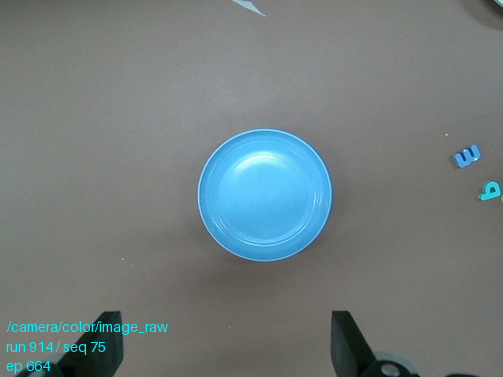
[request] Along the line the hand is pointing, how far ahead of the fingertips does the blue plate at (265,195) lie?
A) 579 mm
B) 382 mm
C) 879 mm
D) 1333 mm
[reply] B
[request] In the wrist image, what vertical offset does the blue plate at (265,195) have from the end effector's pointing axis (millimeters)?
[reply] up: 13 mm
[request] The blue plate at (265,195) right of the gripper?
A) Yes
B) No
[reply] A
